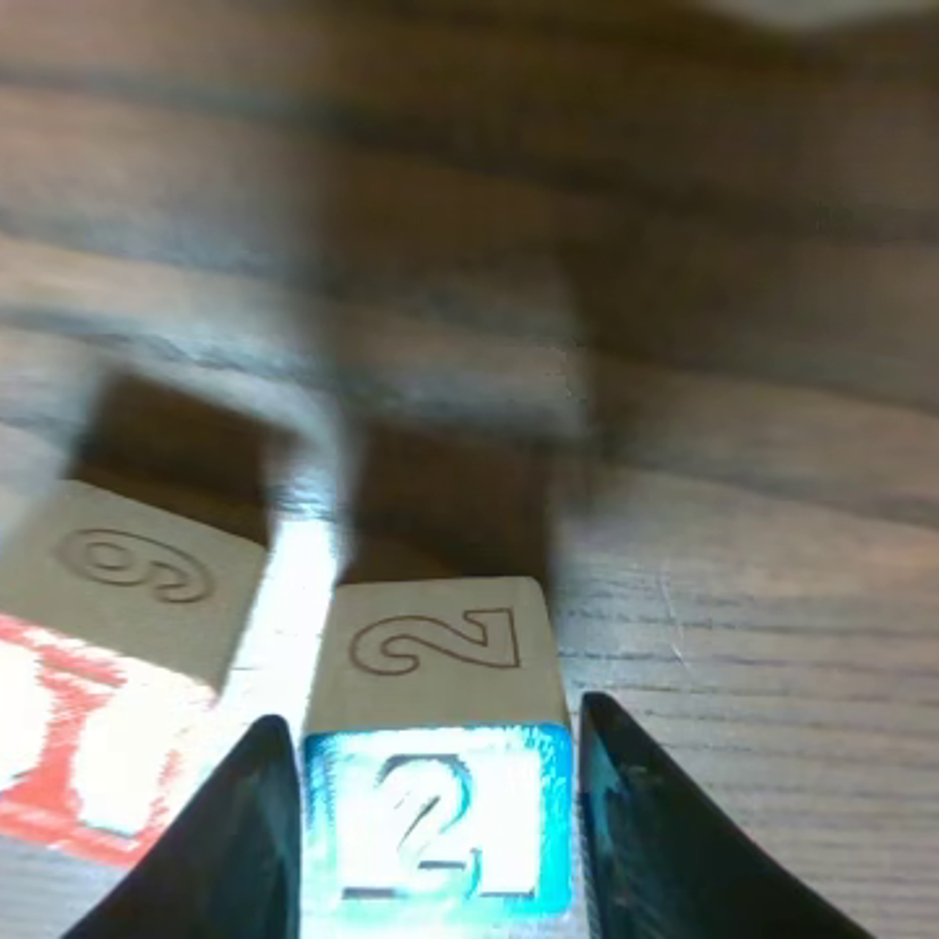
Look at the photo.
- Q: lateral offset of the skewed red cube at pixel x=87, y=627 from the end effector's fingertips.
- 3.4cm left, approximately.
